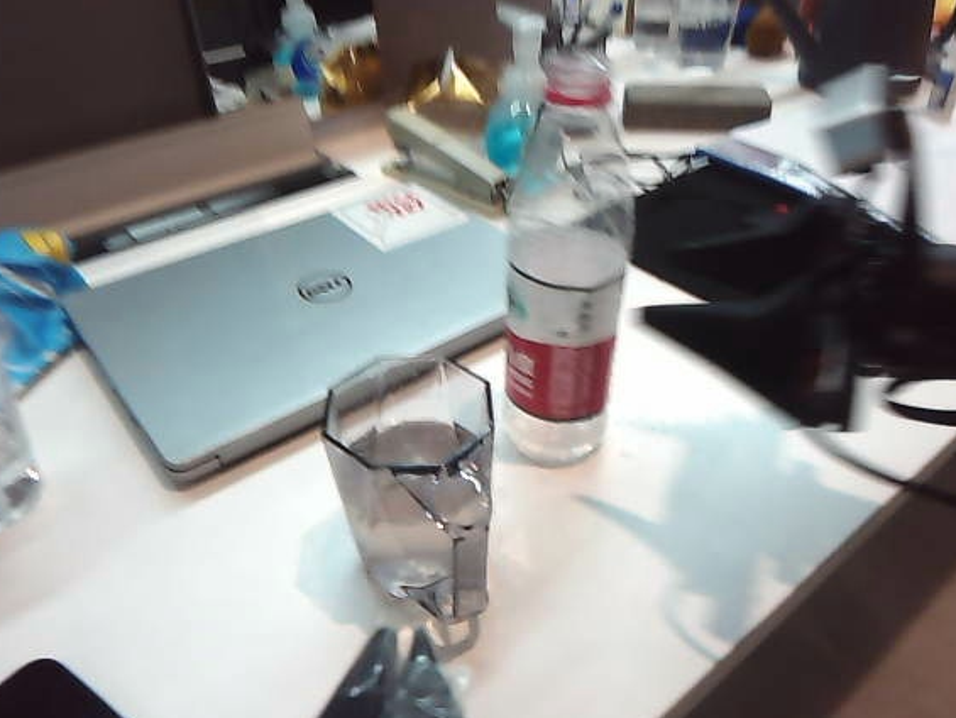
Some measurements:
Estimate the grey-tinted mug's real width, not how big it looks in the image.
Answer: 6.9 cm
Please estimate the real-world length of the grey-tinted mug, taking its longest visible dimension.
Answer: 11.8 cm
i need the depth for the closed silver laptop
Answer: 54.5 cm
